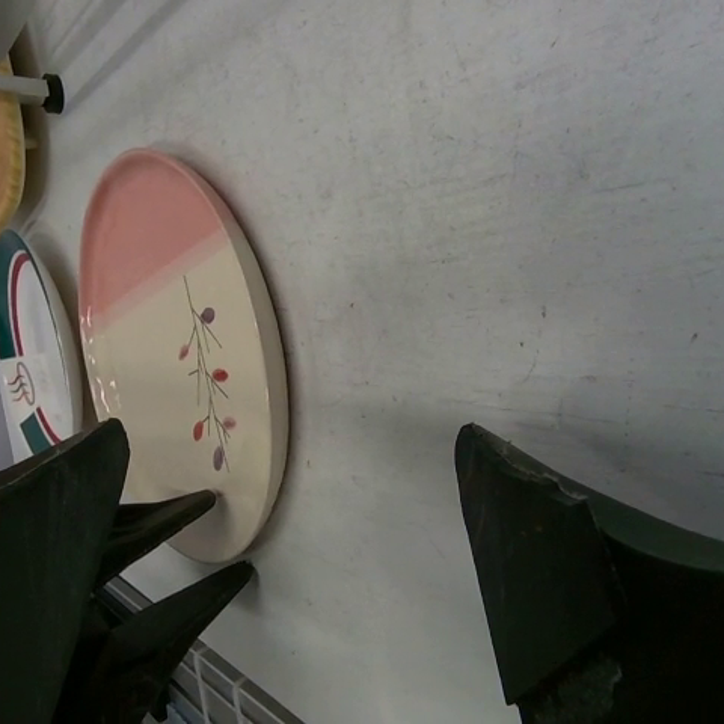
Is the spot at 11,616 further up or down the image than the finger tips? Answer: Down.
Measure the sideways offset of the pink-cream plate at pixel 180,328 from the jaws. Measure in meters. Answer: Left 0.062 m.
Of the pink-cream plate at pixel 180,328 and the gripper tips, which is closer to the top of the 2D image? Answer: The pink-cream plate at pixel 180,328.
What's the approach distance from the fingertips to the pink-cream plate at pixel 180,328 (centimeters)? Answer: About 12.2 cm.
